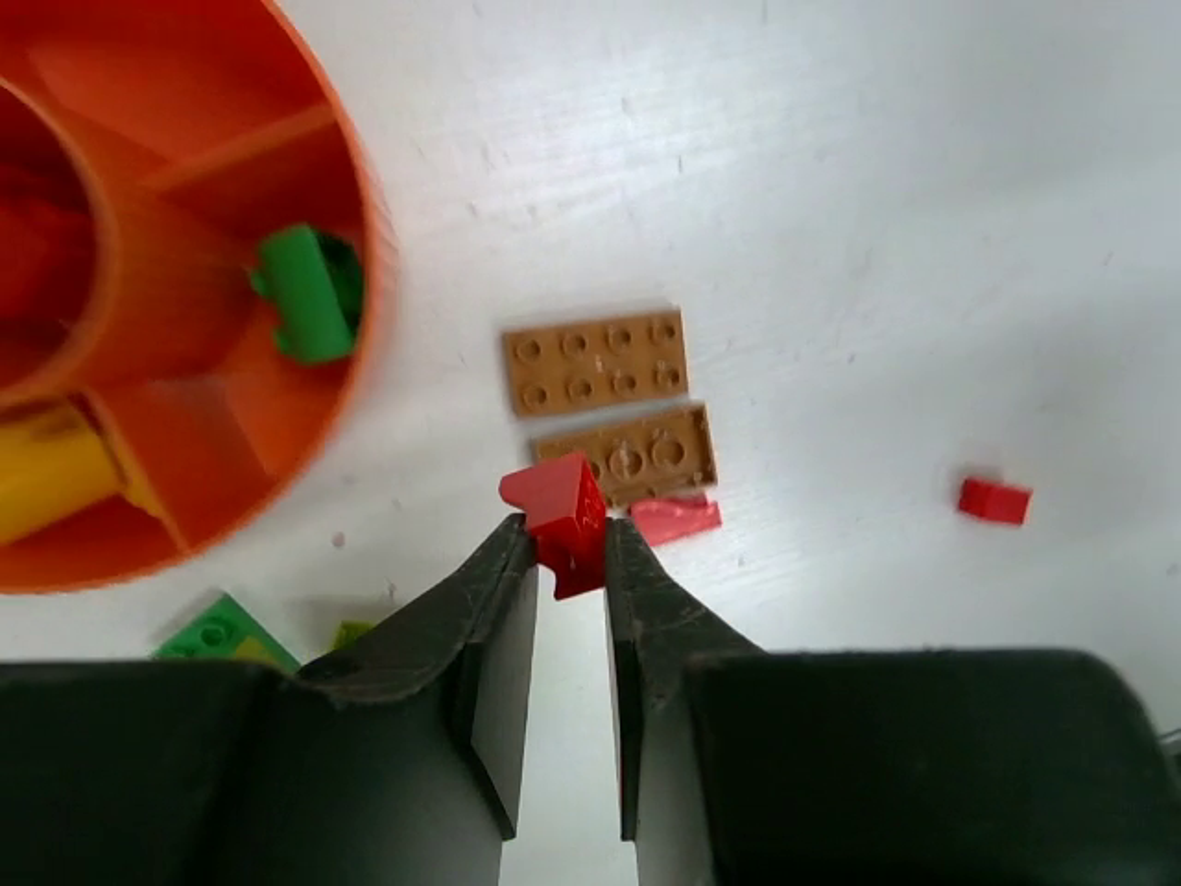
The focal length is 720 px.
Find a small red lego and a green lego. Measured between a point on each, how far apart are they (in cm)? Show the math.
Small red lego: pixel (986, 499), depth: about 29.0 cm
Green lego: pixel (309, 272), depth: about 17.4 cm
Difference across the image: about 23.5 cm
Depth difference = 29.0 - 17.4 = 11.6 cm
Distance = sqrt(difference across the image^2 + depth difference^2) = sqrt(23.5^2 + 11.6^2) = 26.2 cm
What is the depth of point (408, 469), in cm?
26.1
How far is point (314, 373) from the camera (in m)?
0.224
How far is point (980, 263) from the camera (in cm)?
28.4
